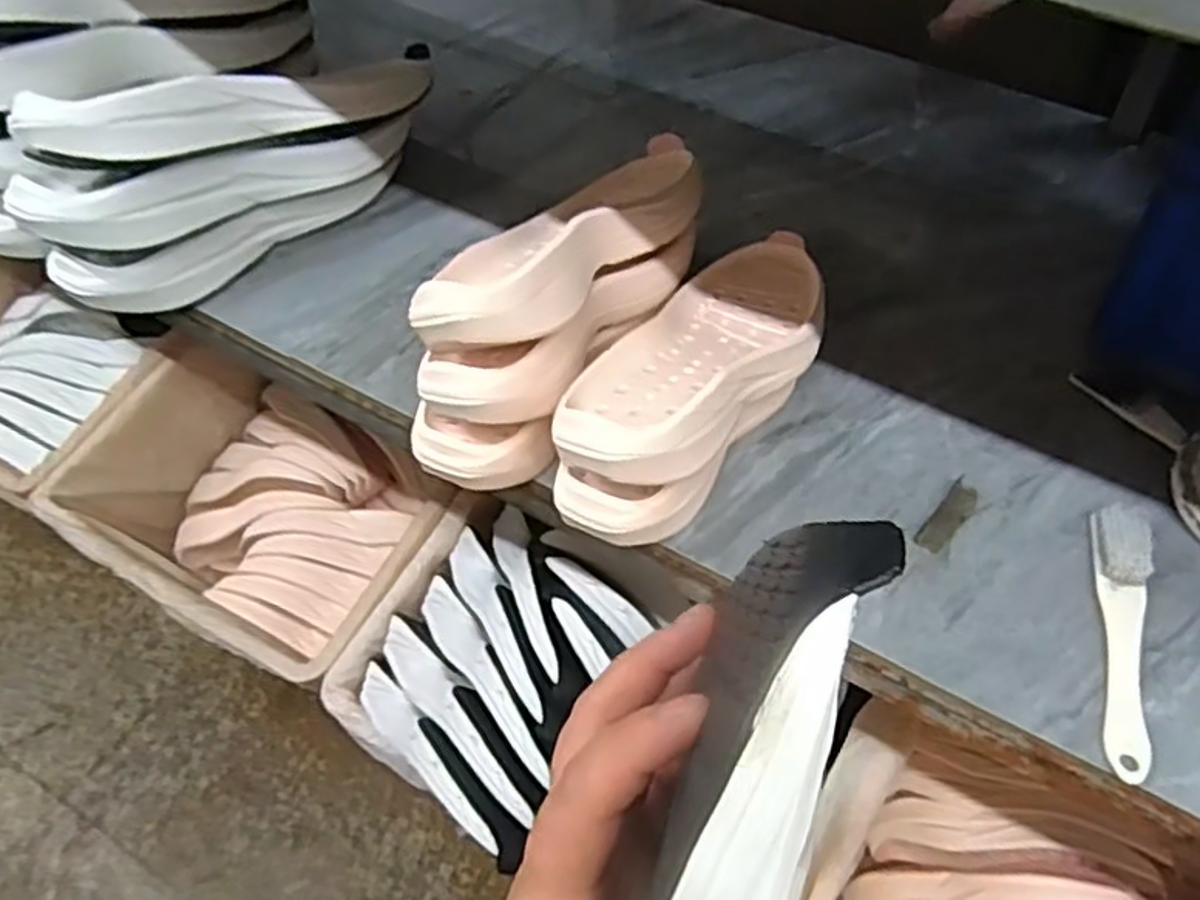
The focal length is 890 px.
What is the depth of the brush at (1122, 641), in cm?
48.7
